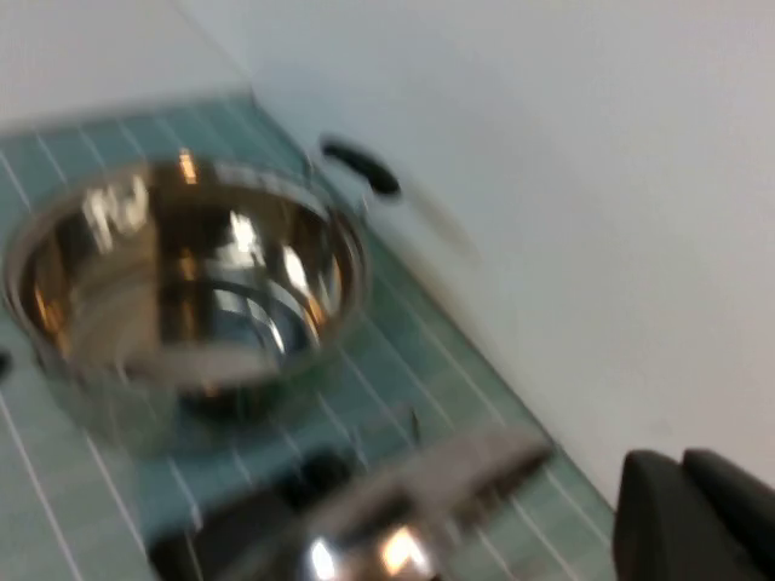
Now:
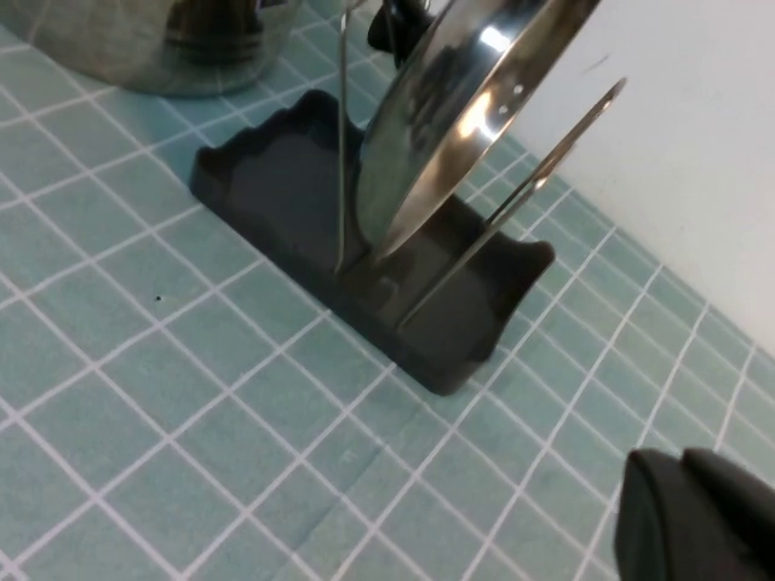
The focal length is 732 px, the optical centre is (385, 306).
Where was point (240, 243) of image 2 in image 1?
out of view
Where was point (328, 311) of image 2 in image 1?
out of view
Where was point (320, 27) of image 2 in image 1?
[375, 349]
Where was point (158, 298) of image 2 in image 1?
out of view
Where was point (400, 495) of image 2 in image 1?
out of view
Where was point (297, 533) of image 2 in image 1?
out of view
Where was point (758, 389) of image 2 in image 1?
out of view
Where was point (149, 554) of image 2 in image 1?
out of view
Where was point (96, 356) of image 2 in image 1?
out of view
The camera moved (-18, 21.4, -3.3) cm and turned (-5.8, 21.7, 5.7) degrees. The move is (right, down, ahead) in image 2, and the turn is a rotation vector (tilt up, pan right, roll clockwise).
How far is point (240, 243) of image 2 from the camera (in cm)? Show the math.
Same point in image 1: out of view, so can't triangulate
Depth by eye ≈ 42.0 cm
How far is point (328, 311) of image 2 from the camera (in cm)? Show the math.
Same point in image 1: out of view, so can't triangulate
Depth by eye ≈ 41.6 cm
